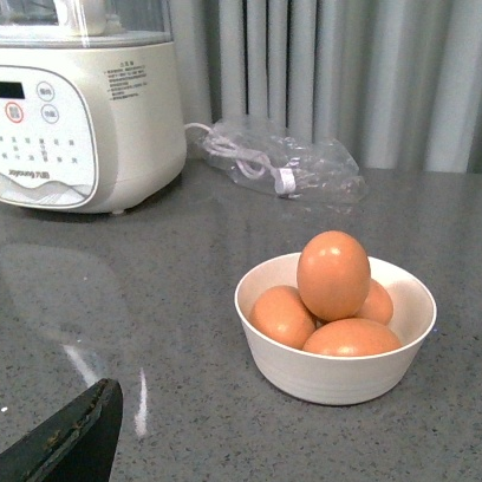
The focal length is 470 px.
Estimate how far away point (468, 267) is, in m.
0.409
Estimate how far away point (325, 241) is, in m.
0.261
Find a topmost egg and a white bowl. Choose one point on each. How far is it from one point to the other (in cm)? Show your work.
Topmost egg: pixel (332, 265), depth: about 25.3 cm
White bowl: pixel (319, 378), depth: about 24.3 cm
Offset in the image plane: about 6.0 cm
Depth offset = 25.3 - 24.3 = 1.0 cm
Total distance = sqrt(offset in the image plane^2 + depth offset^2) = sqrt(6.0^2 + 1.0^2) = 6.1 cm
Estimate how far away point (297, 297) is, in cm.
28.8
